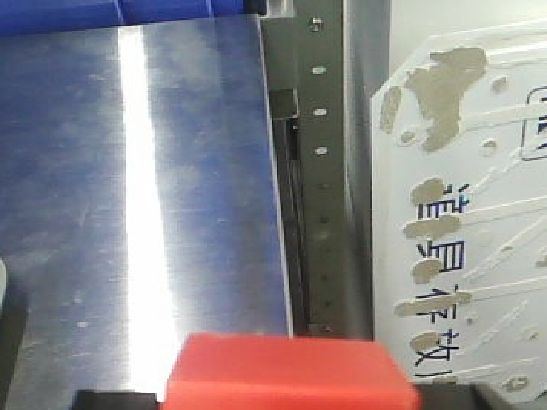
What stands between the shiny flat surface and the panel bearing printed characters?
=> A metal upright with a row of holes stands between them.
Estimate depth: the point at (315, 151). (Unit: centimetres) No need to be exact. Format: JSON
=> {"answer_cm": 79}
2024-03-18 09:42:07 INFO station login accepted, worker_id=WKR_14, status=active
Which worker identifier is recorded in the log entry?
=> The recorded worker identifier is WKR_14.
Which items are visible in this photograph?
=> The photograph shows a shiny metal surface, a perforated metal upright, a worn white sign with dark characters, a red object and part of a blue object.
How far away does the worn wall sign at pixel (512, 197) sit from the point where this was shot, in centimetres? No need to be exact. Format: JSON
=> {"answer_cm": 92}
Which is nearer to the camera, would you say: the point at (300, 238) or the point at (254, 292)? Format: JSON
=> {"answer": "point at (254, 292)"}
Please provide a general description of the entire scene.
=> The scene shows a reflective metal surface on the left with a bright streak of light running along it, and a perforated metal upright beside it. A white sign with dark characters and peeling, brownish patches is on the right. A blurred red object is in the foreground at the bottom, and part of a blue object is visible at the upper left.
